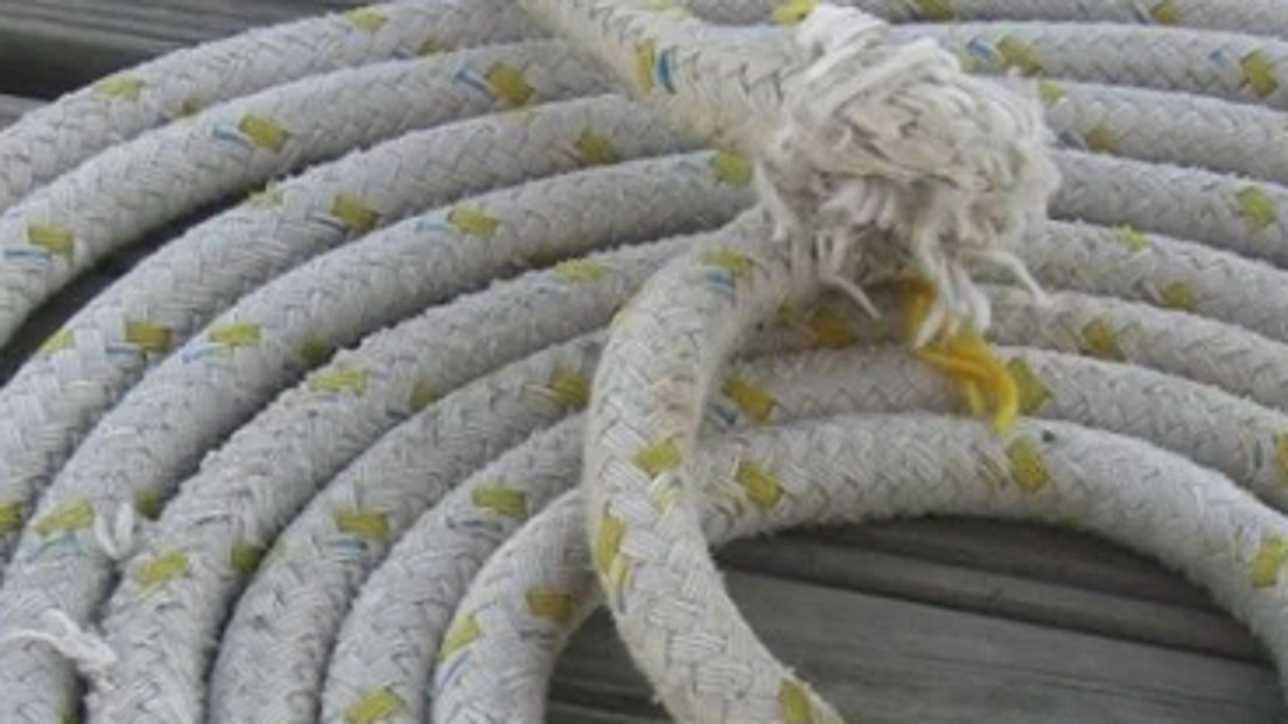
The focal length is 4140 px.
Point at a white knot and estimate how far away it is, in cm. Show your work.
Position in the image: (904, 162)
Edge pixels: (789, 75), (1027, 278)
Span in the image = √((1027 − 789)² + (278 − 75)²) = 313 px
Physical span ≈ 7.5 cm
Depth = focal length × physical span ÷ span in the image = 4140 × 7.5 ÷ 313 = 99.2 cm
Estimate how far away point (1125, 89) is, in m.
1.177
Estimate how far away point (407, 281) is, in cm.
112.9
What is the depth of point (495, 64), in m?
1.185
